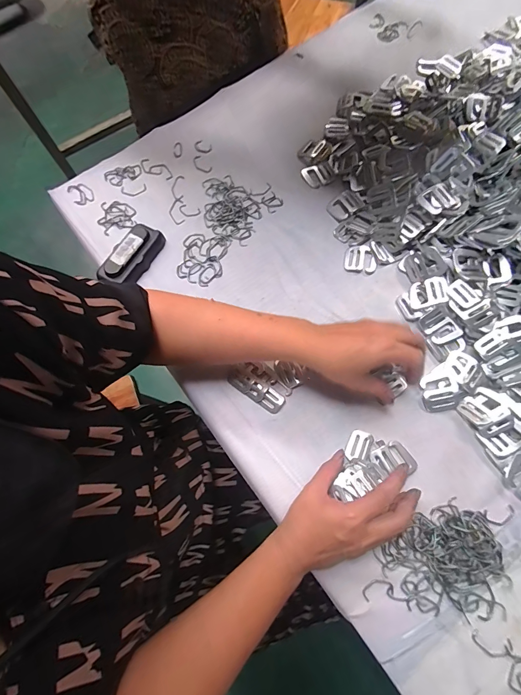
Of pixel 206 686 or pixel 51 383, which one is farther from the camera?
pixel 206 686

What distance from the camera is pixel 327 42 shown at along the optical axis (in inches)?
25.57

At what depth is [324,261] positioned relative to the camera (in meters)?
0.488

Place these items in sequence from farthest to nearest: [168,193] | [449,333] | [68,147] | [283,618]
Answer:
[68,147], [283,618], [168,193], [449,333]

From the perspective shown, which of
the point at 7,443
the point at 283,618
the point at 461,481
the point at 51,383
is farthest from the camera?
the point at 283,618

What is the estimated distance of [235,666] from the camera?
0.292 m

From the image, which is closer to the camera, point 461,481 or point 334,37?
point 461,481

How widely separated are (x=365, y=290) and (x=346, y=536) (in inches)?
11.82

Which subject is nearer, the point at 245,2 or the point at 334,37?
the point at 245,2

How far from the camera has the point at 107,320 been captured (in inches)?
10.96

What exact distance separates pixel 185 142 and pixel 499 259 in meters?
0.500

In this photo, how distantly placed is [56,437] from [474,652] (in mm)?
427

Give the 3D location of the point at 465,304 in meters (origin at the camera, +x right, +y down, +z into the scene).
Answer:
(0.248, -0.052, 0.421)

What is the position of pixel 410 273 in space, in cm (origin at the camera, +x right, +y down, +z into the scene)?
(20.3, -10.0, 47.0)

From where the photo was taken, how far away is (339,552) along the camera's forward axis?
330 millimetres

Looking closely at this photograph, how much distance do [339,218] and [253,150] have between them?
7.39 inches

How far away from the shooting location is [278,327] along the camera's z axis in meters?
0.360

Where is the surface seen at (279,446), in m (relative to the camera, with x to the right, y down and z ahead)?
(0.022, 0.116, 0.410)

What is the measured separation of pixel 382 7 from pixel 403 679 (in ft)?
3.382

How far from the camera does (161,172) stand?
55.6 cm

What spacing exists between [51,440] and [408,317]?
410 millimetres

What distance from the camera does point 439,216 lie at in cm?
46.4

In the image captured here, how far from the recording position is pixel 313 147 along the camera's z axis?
1.826 ft
